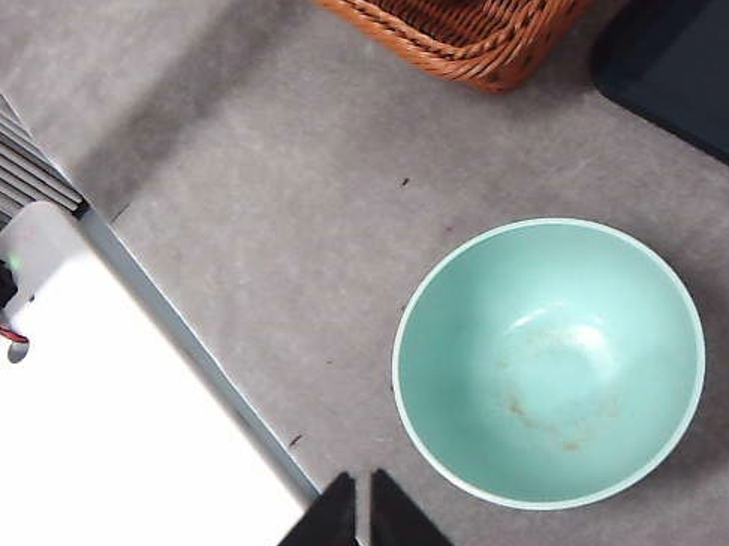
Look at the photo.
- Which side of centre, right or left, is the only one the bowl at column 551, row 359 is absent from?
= left
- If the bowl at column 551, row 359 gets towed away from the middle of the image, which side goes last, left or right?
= left
